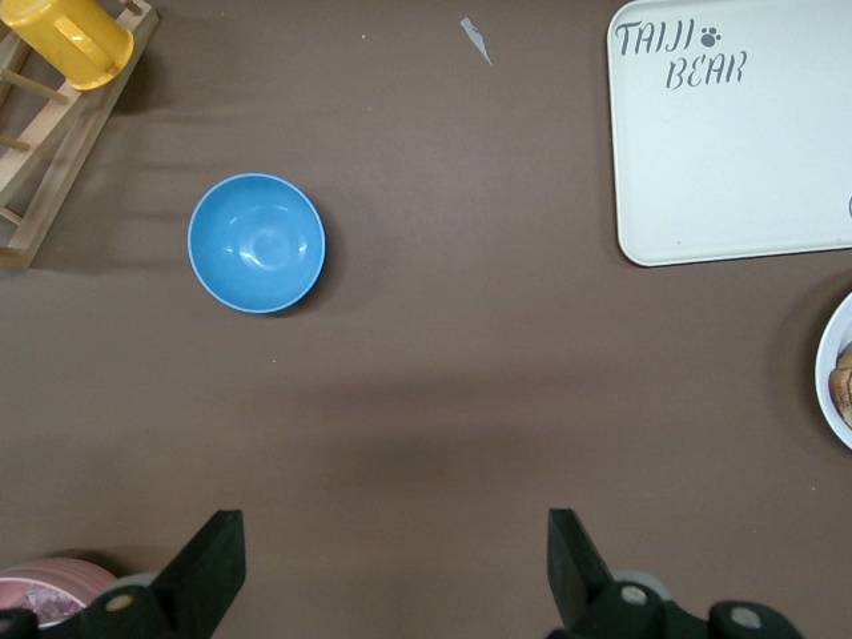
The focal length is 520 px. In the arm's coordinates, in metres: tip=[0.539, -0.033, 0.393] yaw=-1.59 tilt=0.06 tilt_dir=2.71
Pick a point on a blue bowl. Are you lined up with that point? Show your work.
Blue bowl: at (256, 240)
Going straight down, the gripper lands at: (429, 330)
Offset right in the image ≈ -0.178 m
Offset up in the image ≈ 0.101 m
Image right, in the arm's axes = (cos(yaw), sin(yaw)) = (cos(-1.59), sin(-1.59)) = (-0.019, -1.000)
Image up, in the arm's axes = (-sin(yaw), cos(yaw)) = (1.000, -0.019)
Move = offset right * image right + offset up * image up = -0.178 * (-0.019, -1.000) + 0.101 * (1.000, -0.019) = (0.104, 0.176) m
Goal = tip + move = (0.539, -0.033) + (0.104, 0.176) = (0.643, 0.143) m
Distance to move = sqrt(0.104^2 + 0.176^2) = 0.204 m
Lined up (within 0.02 m)? 0.204 >= 0.02, so no
